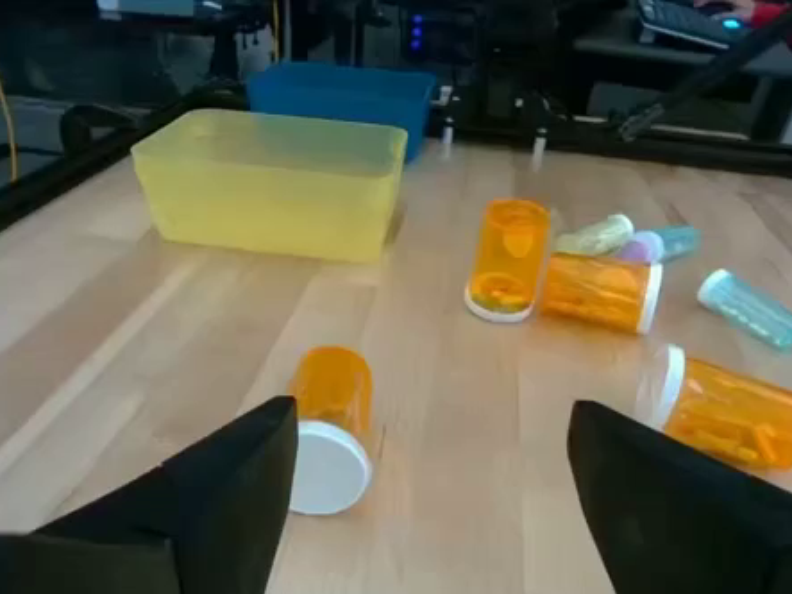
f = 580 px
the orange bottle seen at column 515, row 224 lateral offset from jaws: right: 7.2cm
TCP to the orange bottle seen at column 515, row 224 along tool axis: 26.7cm
